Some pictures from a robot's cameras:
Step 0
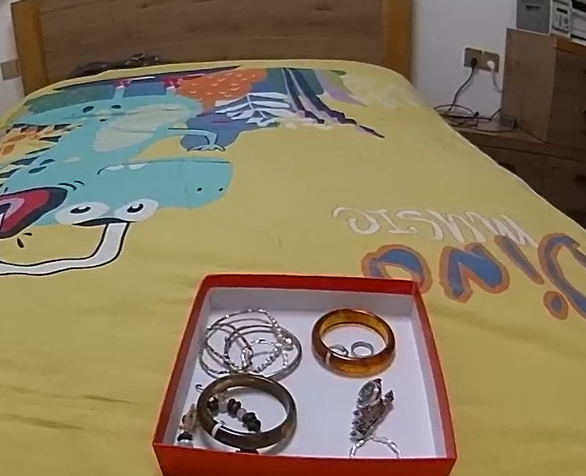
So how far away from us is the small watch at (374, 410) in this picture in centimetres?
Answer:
Close to 35.4 centimetres.
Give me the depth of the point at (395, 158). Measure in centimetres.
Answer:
96.1 centimetres, roughly.
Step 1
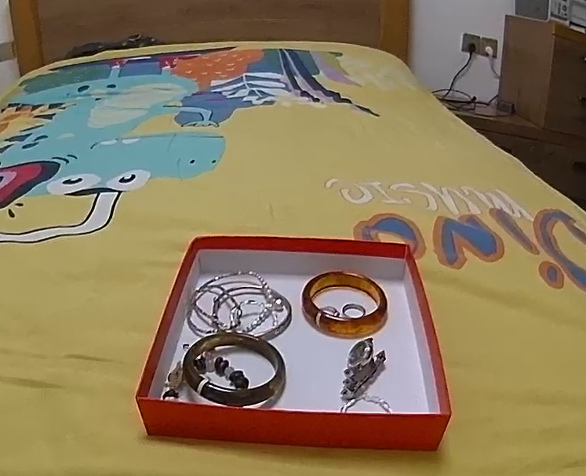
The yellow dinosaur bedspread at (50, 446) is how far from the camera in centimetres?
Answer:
It's about 28.0 centimetres away.
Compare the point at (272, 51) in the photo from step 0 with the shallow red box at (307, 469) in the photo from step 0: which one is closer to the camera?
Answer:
The nearer one is the shallow red box at (307, 469) in the photo from step 0.
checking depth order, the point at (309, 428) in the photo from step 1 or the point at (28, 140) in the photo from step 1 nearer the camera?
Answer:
The point at (309, 428) in the photo from step 1.
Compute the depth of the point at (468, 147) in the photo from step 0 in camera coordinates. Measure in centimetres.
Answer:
116.0 centimetres from the camera.
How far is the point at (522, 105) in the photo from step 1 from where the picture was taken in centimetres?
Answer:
Maybe 179.9 centimetres.
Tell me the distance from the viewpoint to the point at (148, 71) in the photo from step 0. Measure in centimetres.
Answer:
Its depth is about 156.7 centimetres.
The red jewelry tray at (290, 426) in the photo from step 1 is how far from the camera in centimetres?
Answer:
28.1 centimetres.
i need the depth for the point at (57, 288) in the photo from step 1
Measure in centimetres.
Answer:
Around 43.8 centimetres.
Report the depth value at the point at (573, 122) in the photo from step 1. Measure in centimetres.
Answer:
163.4 centimetres.
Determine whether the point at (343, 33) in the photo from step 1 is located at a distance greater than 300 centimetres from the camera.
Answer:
no
